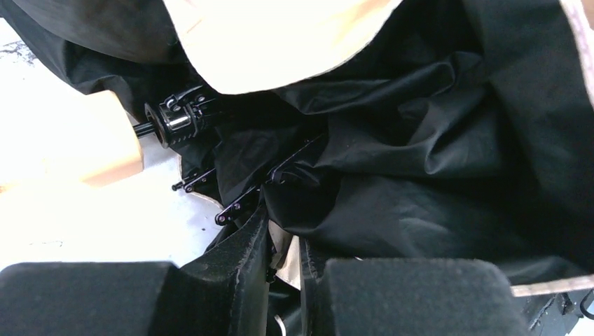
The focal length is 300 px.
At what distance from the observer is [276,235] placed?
124mm

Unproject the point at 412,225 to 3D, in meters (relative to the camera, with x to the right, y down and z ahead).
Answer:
(0.035, 0.017, 0.094)

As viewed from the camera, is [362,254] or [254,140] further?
[254,140]

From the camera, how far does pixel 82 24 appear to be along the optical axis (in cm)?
11.0

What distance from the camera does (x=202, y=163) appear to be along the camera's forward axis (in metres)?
0.159

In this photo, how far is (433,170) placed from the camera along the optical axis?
9.4cm

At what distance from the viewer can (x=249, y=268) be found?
75mm

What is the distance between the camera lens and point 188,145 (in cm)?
15.5

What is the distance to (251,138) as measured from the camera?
5.40 inches

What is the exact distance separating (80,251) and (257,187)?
0.096m

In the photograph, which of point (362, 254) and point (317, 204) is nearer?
point (362, 254)

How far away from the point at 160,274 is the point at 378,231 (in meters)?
0.074

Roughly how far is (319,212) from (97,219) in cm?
11.6

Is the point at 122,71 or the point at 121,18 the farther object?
the point at 122,71

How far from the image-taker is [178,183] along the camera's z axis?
16.4cm

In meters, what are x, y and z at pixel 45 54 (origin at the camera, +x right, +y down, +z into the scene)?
(-0.111, -0.051, 0.131)

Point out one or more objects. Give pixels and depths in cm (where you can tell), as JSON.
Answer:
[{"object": "peach handle knob", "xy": [94, 143], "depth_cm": 10.7}, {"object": "ribs", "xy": [245, 196]}]

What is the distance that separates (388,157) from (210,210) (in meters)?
0.115
